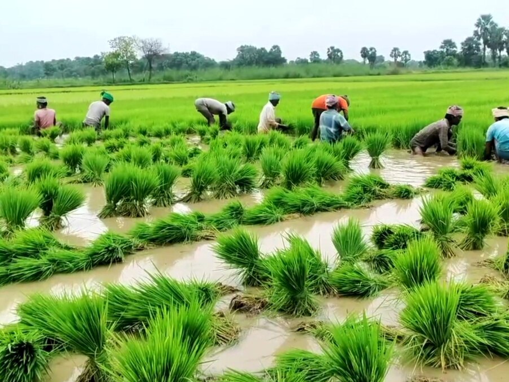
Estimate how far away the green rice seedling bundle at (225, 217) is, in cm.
425.4
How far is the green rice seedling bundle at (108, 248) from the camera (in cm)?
349.8
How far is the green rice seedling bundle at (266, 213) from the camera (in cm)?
430.9
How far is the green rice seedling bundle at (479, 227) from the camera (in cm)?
350.4
